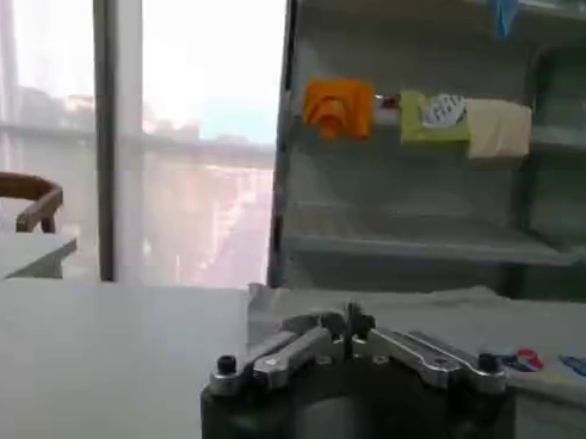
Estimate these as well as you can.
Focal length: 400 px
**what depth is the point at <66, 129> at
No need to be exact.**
About 1.7 m.

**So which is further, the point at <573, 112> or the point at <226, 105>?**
The point at <226, 105>.

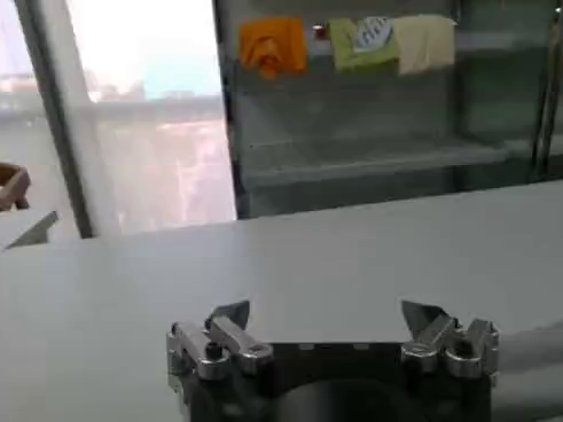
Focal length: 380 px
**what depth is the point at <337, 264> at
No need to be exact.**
About 0.5 m.

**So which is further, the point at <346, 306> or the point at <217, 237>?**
The point at <217, 237>.

